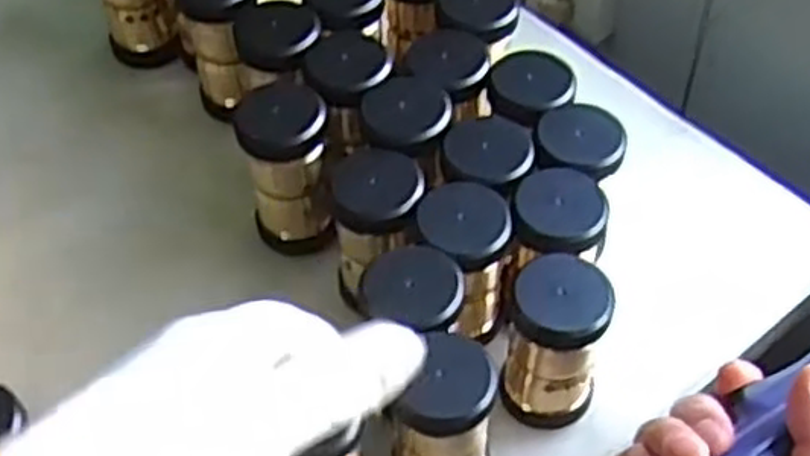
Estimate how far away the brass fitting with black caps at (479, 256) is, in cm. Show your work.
Opposite edges: (430, 190), (492, 335)
Real size ≈ 7.7 cm
Size in pixels = √((492 − 430)² + (335 − 190)²) = 158 px
Focal length ≈ 1000 px
Distance = focal length × real size / size in pixels = 1000 × 7.7 / 158 = 48.7 cm
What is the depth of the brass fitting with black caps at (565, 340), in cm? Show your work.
Opposite edges: (569, 254), (540, 427)
Real size ≈ 8.2 cm
Size in pixels = √((569 − 540)² + (427 − 254)²) = 175 px
Distance = focal length × real size / size in pixels = 1000 × 8.2 / 175 = 46.9 cm
